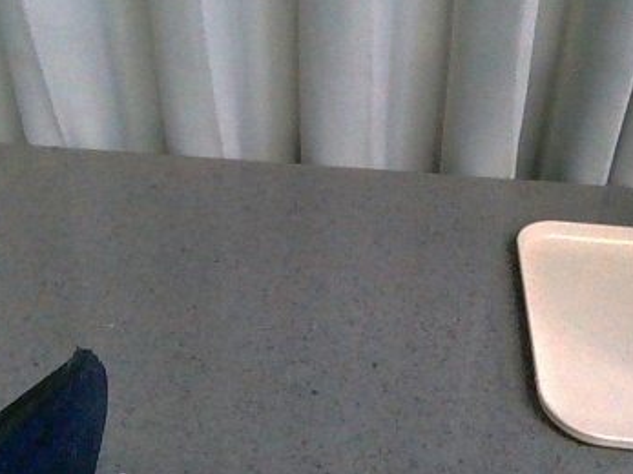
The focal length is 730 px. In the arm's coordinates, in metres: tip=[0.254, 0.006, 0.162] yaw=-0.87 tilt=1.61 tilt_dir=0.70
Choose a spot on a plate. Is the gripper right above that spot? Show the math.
Plate: pixel (622, 323)
Going straight down, the gripper lands: below the image
Offset right in the image: about 0.195 m
Offset up in the image: about 0.320 m
Image right, in the arm's axes = (cos(yaw), sin(yaw)) = (cos(-0.87), sin(-0.87)) = (0.645, -0.764)
Image up, in the arm's axes = (-sin(yaw), cos(yaw)) = (0.764, 0.645)
Move = offset right * image right + offset up * image up = 0.195 * (0.645, -0.764) + 0.320 * (0.764, 0.645) = (0.370, 0.057) m
Target = tip + move = (0.254, 0.006) + (0.370, 0.057) = (0.624, 0.063) m
Distance to move = sqrt(0.370^2 + 0.057^2) = 0.374 m
Lined up (within 0.02 m)? 0.374 >= 0.02, so no
